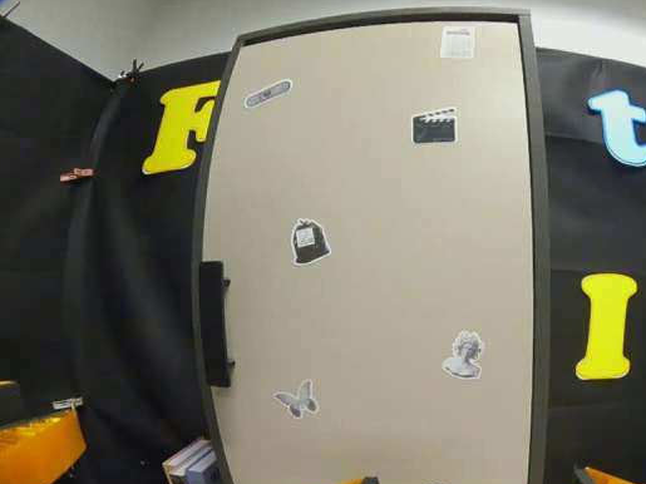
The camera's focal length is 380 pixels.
Operator: the depth at the spot at pixel x=580, y=271? I need it in millimeters.
Robot: 687 millimeters
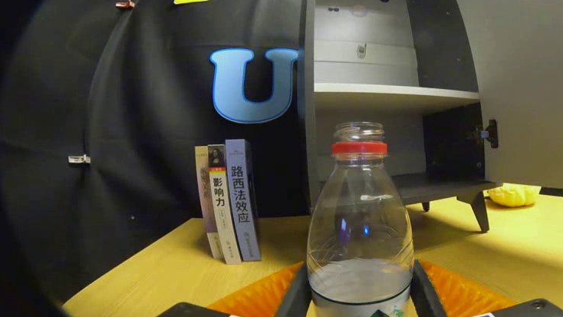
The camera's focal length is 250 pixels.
Operator: the depth at the cabinet located at x=368, y=61? I need it in millimeters.
Robot: 648 millimeters
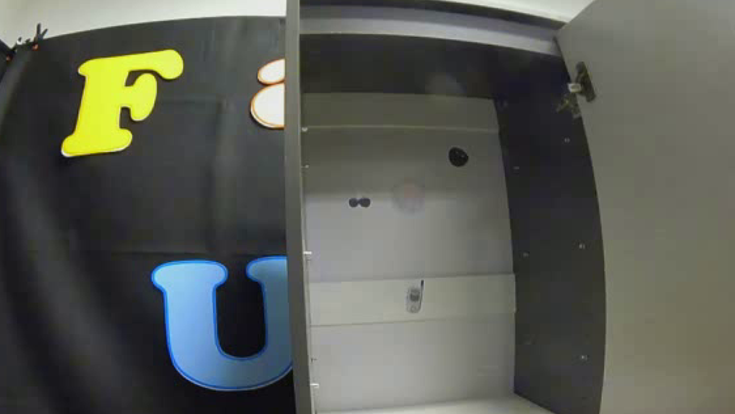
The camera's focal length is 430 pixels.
Operator: the depth at the spot at pixel x=196, y=275? I need it in millimeters.
Robot: 794 millimeters
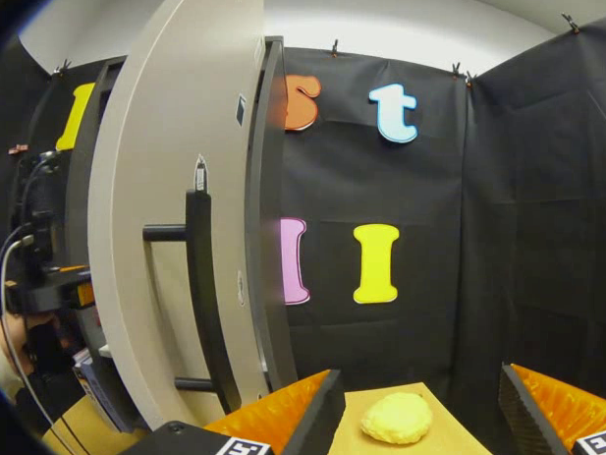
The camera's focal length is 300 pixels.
Operator: the depth at the yellow coaster located at x=396, y=418? I need it in millimeters.
Robot: 445 millimeters
